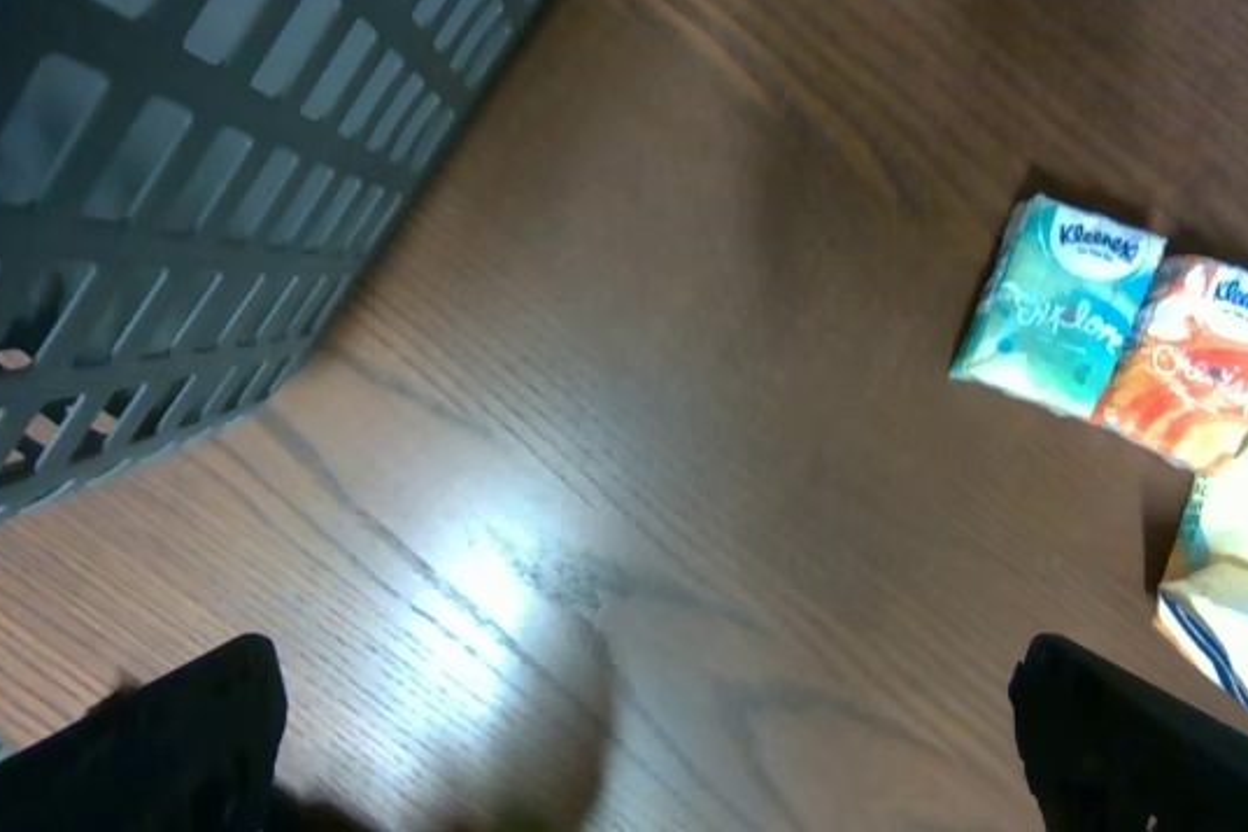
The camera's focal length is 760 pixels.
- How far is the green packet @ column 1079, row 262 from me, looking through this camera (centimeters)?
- 28.2 cm.
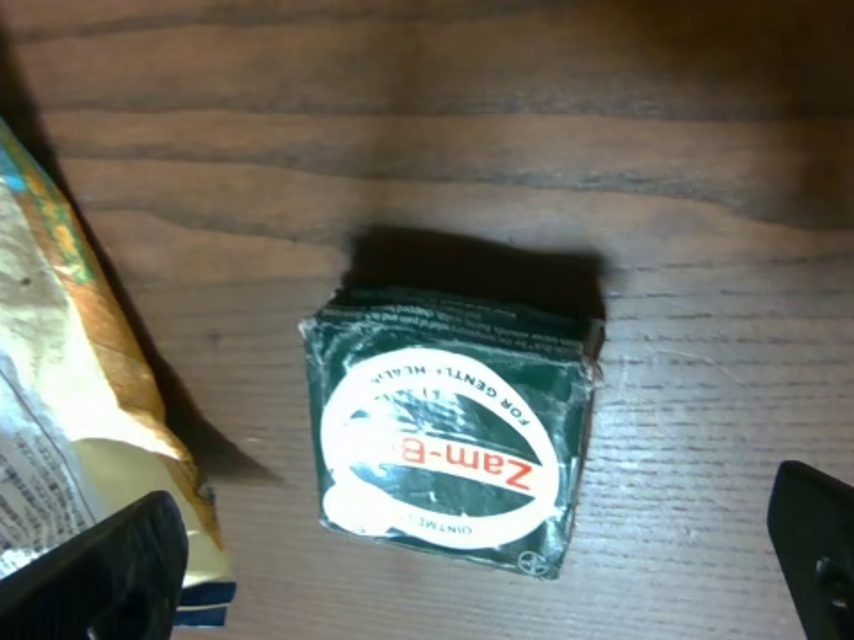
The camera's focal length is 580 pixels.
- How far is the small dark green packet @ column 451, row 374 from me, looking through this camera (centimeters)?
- 11.8 cm.
